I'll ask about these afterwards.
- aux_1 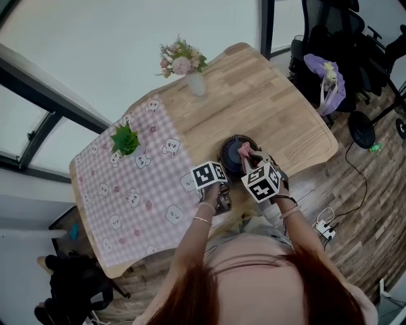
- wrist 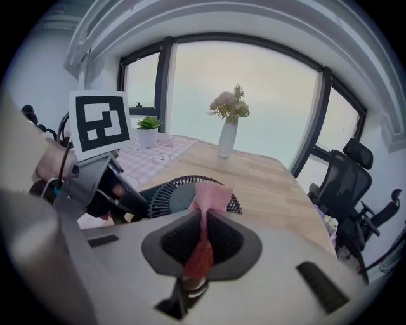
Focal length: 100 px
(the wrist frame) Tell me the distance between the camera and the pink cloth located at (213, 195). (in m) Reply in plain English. It's about 0.110 m away.
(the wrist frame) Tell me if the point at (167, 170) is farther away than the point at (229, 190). Yes.
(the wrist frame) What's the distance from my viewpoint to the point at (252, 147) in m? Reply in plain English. It's about 0.959 m away.
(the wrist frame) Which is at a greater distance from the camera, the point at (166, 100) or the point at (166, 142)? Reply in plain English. The point at (166, 100) is further away.
